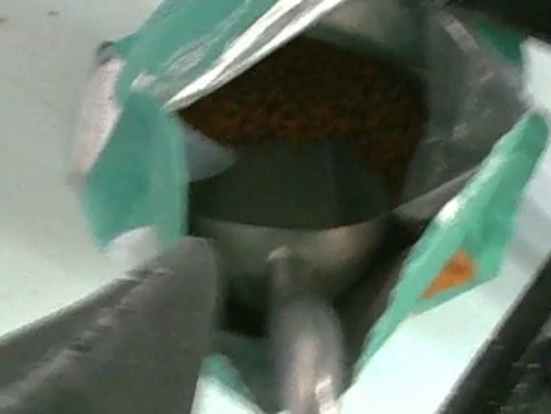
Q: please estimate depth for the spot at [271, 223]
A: 10.5in
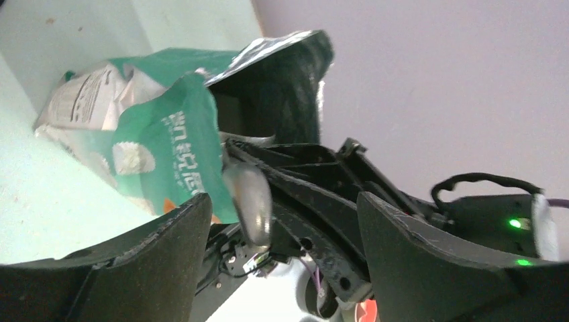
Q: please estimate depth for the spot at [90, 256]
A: 2.7in
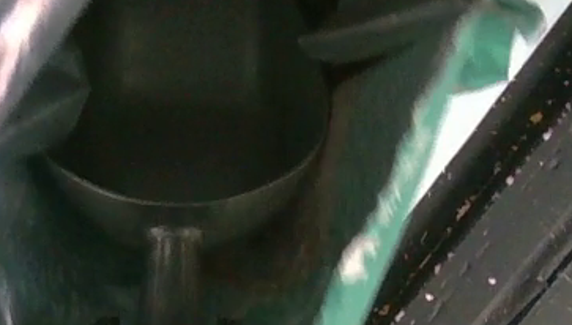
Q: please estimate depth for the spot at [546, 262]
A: 16.9in
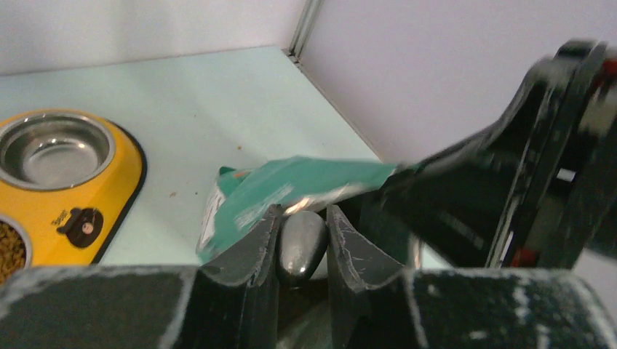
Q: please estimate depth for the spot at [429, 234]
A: 6.5in
